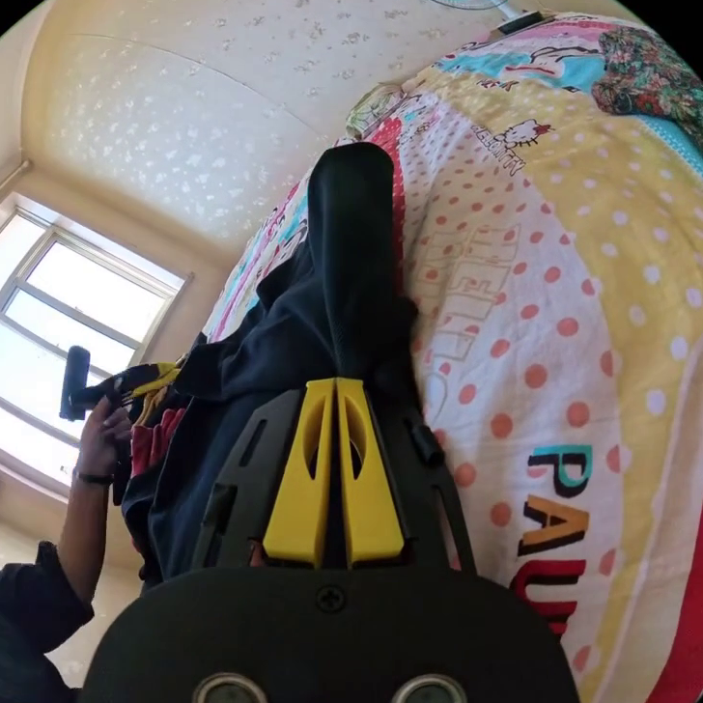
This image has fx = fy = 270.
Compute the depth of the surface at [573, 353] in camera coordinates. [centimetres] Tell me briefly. Roughly 8.0 centimetres from the viewpoint.
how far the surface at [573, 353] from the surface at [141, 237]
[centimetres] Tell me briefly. About 255.1 centimetres apart.
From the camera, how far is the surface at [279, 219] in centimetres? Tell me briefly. Looks like 111.4 centimetres.
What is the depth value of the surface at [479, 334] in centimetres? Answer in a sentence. Its depth is about 11.6 centimetres.
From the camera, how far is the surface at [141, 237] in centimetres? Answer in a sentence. Its depth is about 168.6 centimetres.
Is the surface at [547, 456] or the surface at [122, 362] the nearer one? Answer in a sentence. The surface at [547, 456] is the nearer one.
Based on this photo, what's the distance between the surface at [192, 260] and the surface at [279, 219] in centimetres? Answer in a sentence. They're about 127.8 centimetres apart.
